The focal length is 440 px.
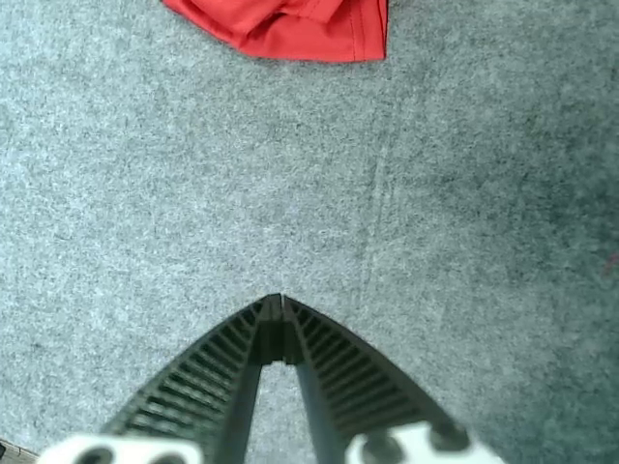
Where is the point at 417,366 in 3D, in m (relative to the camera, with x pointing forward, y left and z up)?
(0.250, -0.063, -0.077)

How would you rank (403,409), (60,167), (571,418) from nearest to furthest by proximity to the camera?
1. (403,409)
2. (571,418)
3. (60,167)

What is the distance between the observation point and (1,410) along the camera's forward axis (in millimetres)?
320

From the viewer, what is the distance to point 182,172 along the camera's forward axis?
0.288 meters

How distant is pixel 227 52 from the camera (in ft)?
0.919

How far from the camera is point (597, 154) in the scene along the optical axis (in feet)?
0.756

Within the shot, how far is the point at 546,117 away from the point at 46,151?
0.325 meters

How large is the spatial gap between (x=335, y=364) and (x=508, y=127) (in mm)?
195

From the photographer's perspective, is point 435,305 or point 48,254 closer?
point 435,305

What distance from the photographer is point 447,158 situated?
0.814 ft

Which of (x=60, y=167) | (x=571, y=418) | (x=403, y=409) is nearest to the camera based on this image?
(x=403, y=409)

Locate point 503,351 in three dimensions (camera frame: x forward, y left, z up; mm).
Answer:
(240, -107, -65)

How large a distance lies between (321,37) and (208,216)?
0.423 feet

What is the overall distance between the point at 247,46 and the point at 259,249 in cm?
12.6

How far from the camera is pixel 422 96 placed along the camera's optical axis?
0.824 ft

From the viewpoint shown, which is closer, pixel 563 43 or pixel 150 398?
pixel 150 398

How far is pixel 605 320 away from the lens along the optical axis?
0.229 m

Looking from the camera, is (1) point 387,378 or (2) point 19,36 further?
(2) point 19,36

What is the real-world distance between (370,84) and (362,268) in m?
0.109

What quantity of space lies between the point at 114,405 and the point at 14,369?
87mm

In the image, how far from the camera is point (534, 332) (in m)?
0.237

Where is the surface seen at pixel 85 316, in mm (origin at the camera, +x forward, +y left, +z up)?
(305, 154, -58)

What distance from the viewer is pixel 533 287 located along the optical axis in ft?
0.779
